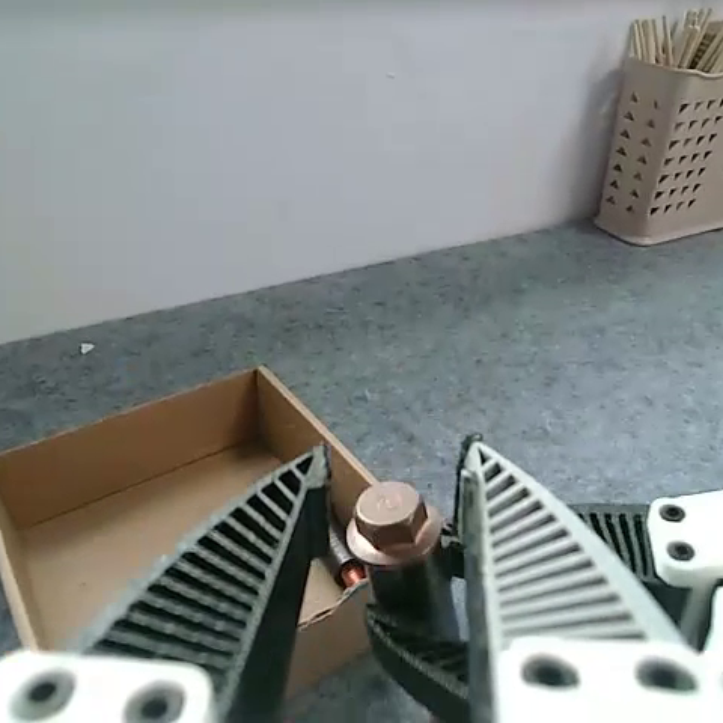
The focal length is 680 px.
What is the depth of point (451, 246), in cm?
62.9
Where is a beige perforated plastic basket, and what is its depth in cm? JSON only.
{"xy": [677, 167], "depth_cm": 60.6}
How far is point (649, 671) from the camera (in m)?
0.07
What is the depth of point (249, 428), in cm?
39.8
